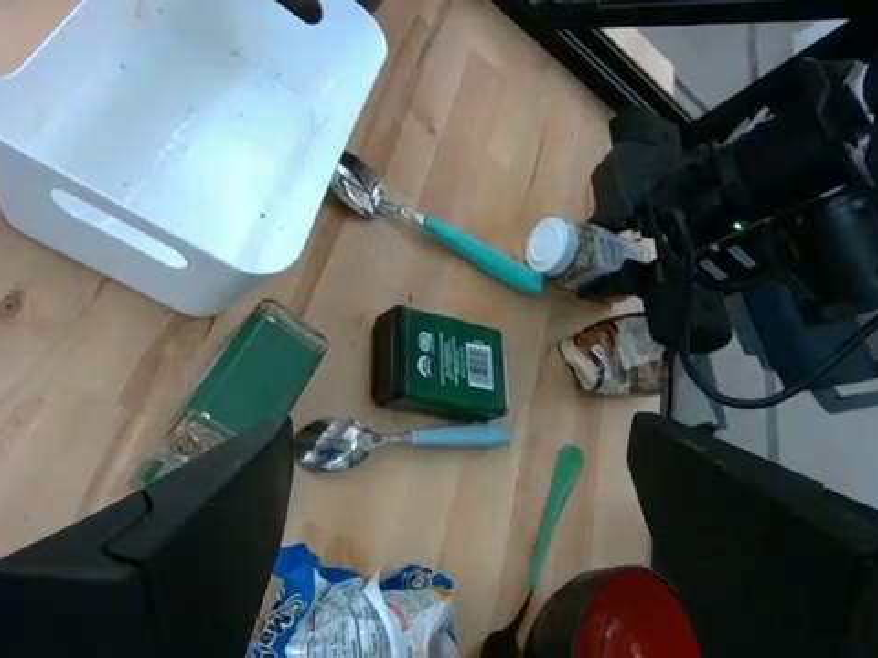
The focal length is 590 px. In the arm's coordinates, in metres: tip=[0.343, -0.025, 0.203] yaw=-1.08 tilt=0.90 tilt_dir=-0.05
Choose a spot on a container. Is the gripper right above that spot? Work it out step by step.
Container: pixel (167, 125)
Spot straight below the gripper: (184, 523)
Error right in the image: about -0.040 m
Error up in the image: about 0.215 m
Image right, in the arm's axes = (cos(yaw), sin(yaw)) = (cos(-1.08), sin(-1.08)) = (0.471, -0.882)
Image up, in the arm's axes = (-sin(yaw), cos(yaw)) = (0.882, 0.471)
Move = error right * image right + error up * image up = -0.040 * (0.471, -0.882) + 0.215 * (0.882, 0.471) = (0.171, 0.137) m
Goal = tip + move = (0.343, -0.025) + (0.171, 0.137) = (0.514, 0.112) m
Distance to move = sqrt(0.171^2 + 0.137^2) = 0.219 m
Lined up (within 0.02 m)? 0.219 >= 0.02, so no
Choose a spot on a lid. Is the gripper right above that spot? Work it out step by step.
Lid: pixel (553, 244)
Spot straight below the gripper: (184, 523)
Error right in the image: about 0.225 m
Error up in the image: about 0.203 m
Image right, in the arm's axes = (cos(yaw), sin(yaw)) = (cos(-1.08), sin(-1.08)) = (0.471, -0.882)
Image up, in the arm's axes = (-sin(yaw), cos(yaw)) = (0.882, 0.471)
Move = error right * image right + error up * image up = 0.225 * (0.471, -0.882) + 0.203 * (0.882, 0.471) = (0.285, -0.103) m
Goal = tip + move = (0.343, -0.025) + (0.285, -0.103) = (0.628, -0.128) m
Distance to move = sqrt(0.285^2 + (-0.103)^2) = 0.303 m
Lined up (within 0.02 m)? 0.303 >= 0.02, so no
